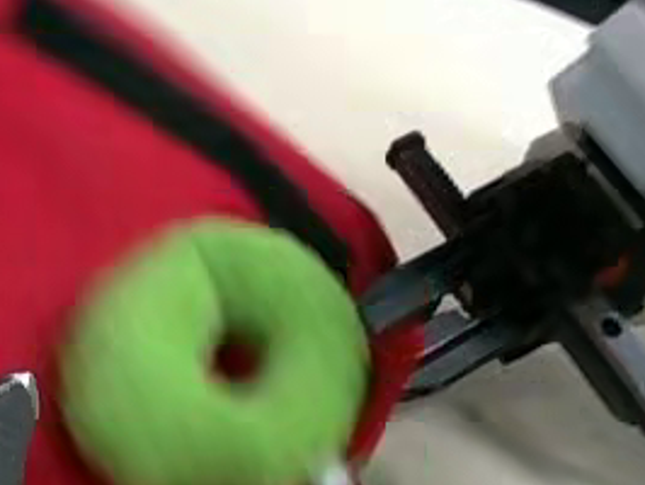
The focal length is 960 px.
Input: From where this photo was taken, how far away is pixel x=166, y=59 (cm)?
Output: 24.9
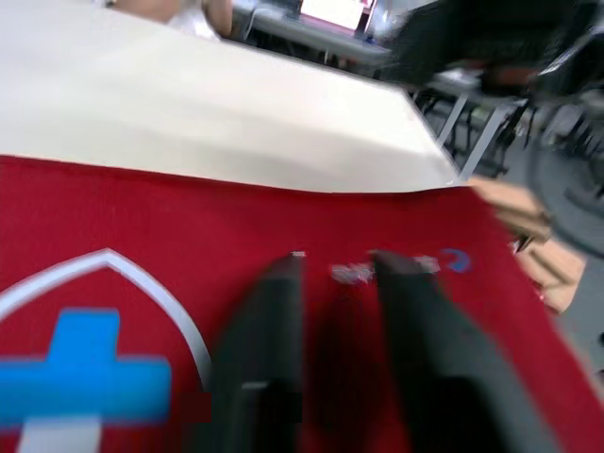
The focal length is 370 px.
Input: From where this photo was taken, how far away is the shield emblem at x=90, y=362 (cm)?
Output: 7.7
